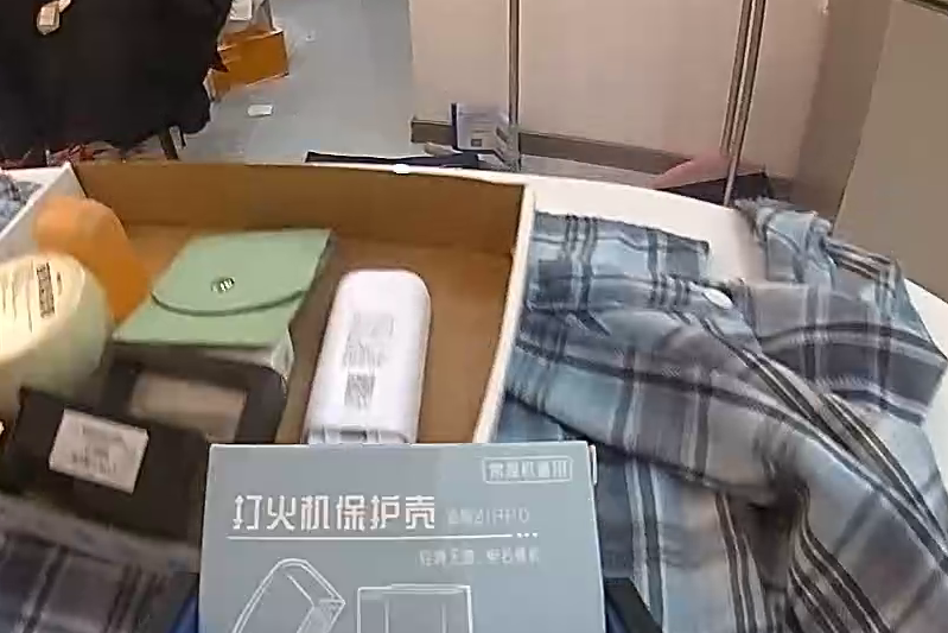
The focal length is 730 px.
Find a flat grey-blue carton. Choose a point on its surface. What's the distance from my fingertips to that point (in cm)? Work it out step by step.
Where the fingertips would meet: at (399, 601), depth: about 12.9 cm
Flat grey-blue carton: at (396, 581), depth: about 10.7 cm
Ahead = object depth - fingertip depth = 10.7 - 12.9 = -2.2 cm
Right of the fingertips: about -0.1 cm
Down from the fingertips: about -0.9 cm
Straight-line distance = sqrt(ahead^2 + right^2 + down^2) = sqrt((-2.2)^2 + (-0.1)^2 + (-0.9)^2) = 2.4 cm
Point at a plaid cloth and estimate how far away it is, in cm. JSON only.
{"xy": [693, 438], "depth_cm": 23.8}
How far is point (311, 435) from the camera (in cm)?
25.3
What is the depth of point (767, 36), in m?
1.254
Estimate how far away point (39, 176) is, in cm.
42.9
